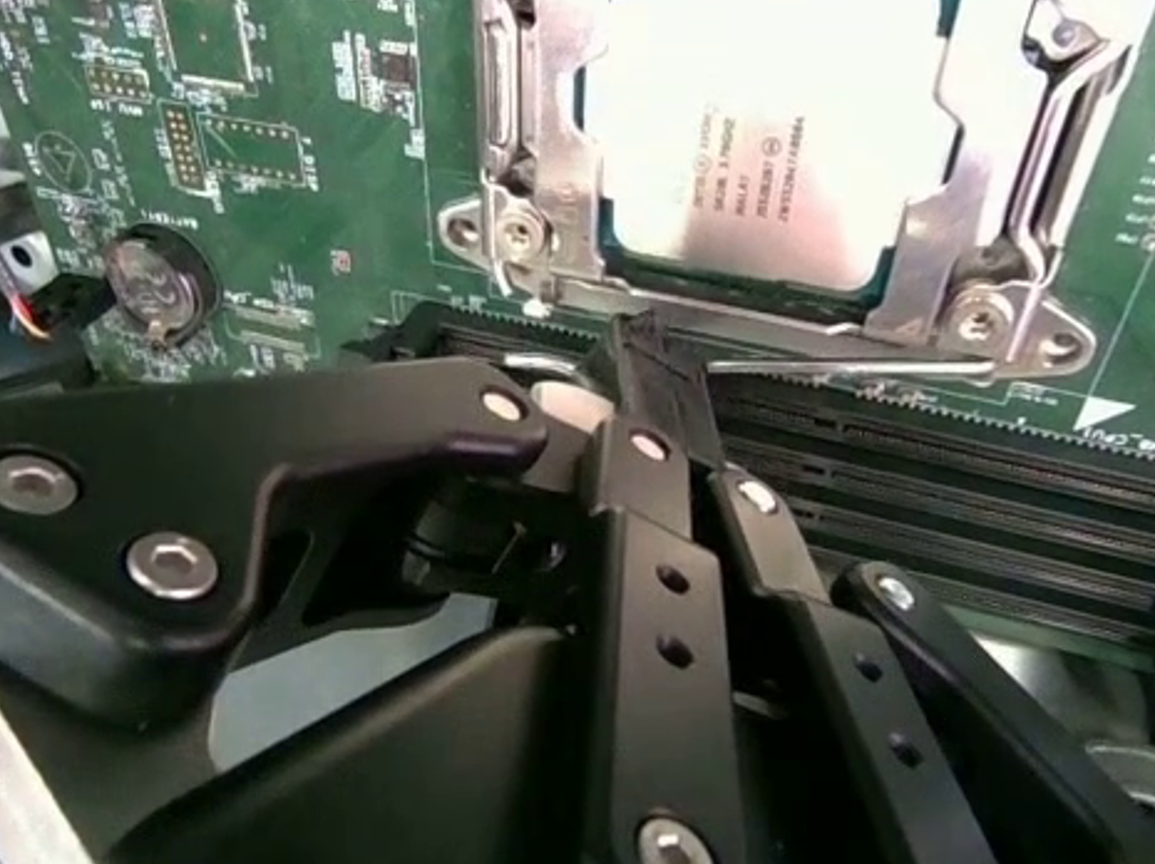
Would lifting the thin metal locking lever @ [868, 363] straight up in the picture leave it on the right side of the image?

Yes

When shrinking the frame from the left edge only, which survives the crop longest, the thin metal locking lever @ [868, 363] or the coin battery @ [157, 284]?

The thin metal locking lever

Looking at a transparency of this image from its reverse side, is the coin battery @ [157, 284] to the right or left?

Right

